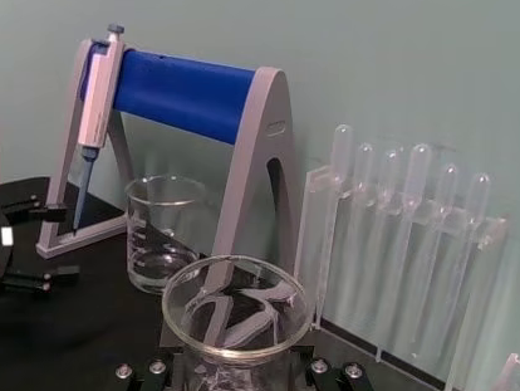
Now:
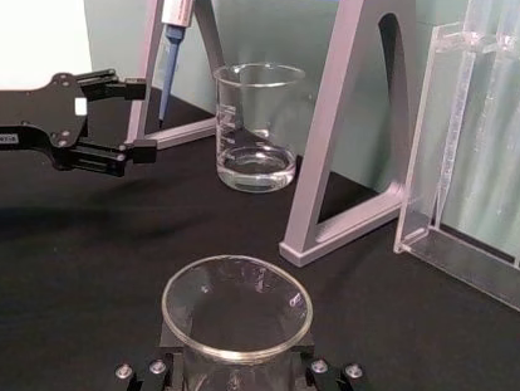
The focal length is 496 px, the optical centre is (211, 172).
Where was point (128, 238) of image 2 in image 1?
[47, 350]
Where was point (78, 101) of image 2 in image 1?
[4, 230]
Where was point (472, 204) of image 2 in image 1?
[345, 304]
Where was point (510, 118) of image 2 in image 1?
[368, 238]
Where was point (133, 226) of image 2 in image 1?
[51, 338]
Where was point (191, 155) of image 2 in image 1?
[101, 256]
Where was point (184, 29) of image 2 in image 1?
[98, 149]
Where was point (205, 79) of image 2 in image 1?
[112, 179]
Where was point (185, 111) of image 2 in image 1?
[93, 206]
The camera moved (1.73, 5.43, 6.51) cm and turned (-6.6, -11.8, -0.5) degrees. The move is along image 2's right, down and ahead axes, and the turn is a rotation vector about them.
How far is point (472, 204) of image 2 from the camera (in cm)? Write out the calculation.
Match in image 1: (345, 304)
Lens distortion: small
With the camera's turn undone = (345, 304) rotated by (6.6, 11.8, 0.5) degrees = (457, 254)
Shift in y = 254 - 204 = 50 px
Pixels from centre = 254 - 172 = 82 px
Depth = (focal length · move down - pixels from centre · move ahead) / shift = (496 · 5.43 - 82 · 6.51) / 50 = (2693.28 - 533.82) / 50 = 2159.46 / 50 = 43.2 cm
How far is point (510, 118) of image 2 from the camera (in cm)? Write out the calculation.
Match in image 1: (368, 238)
Lens distortion: small
With the camera's turn undone = (368, 238) rotated by (6.6, 11.8, 0.5) degrees = (488, 186)
Shift in y = 186 - 118 = 68 px
Pixels from centre = 186 - 172 = 14 px
Depth = (focal length · move down - pixels from centre · move ahead) / shift = (496 · 5.43 - 14 · 6.51) / 68 = (2693.28 - 91.14) / 68 = 2602.14 / 68 = 38.3 cm
